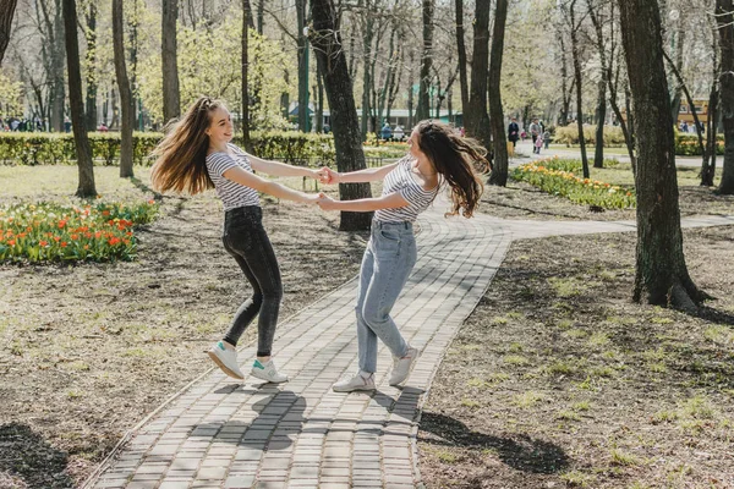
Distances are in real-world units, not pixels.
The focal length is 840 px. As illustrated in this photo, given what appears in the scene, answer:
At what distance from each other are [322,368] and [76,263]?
16.8ft

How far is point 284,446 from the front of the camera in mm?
4062

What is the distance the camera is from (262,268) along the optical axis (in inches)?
194

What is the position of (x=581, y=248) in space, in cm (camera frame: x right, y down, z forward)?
(289, 6, 1127)

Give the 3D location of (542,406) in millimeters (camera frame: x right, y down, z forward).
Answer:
(1024, 946, 4895)

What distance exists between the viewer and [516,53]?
51719 mm

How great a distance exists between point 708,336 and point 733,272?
10.9 ft

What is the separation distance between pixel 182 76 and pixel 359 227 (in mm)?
21316

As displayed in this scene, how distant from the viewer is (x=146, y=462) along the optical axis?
3.86 meters

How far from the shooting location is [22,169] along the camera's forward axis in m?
23.5

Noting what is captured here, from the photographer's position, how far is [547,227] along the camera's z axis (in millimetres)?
13680

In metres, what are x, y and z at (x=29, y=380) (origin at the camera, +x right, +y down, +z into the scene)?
(-2.12, 0.86, 5.27)

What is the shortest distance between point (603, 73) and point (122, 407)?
2077 centimetres

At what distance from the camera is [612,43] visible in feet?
69.2

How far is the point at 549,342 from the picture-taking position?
6.41 metres

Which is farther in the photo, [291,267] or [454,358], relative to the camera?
[291,267]

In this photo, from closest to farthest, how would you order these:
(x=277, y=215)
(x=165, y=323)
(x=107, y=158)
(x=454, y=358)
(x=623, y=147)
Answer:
(x=454, y=358), (x=165, y=323), (x=277, y=215), (x=107, y=158), (x=623, y=147)

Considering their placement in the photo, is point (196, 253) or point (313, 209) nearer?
point (196, 253)

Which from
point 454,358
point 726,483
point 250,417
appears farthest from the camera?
point 454,358

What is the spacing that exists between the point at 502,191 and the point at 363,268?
1501 centimetres

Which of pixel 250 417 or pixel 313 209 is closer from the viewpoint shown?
pixel 250 417

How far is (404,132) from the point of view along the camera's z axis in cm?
6362

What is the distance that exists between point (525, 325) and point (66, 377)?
11.8 feet
